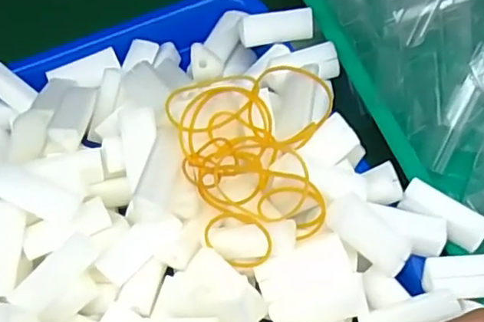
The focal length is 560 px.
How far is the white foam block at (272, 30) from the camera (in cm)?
34.8
